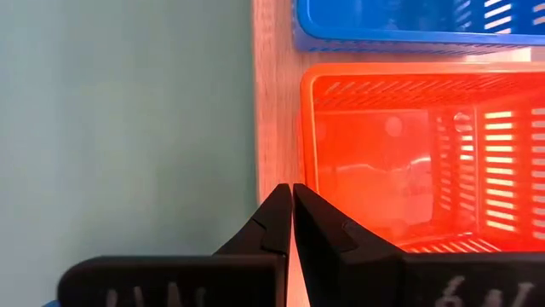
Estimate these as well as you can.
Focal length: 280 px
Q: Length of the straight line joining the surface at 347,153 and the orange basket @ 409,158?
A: Approx. 4.6 cm
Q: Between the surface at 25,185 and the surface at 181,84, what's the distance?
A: Approx. 11.3 cm
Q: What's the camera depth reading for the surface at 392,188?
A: Approx. 19.5 cm
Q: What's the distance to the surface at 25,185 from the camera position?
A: Approx. 17.0 cm
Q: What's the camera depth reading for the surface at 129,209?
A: Approx. 18.2 cm
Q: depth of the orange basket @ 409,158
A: Approx. 19.7 cm
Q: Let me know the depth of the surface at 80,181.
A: Approx. 17.6 cm
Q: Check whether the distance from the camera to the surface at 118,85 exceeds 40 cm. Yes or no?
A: No
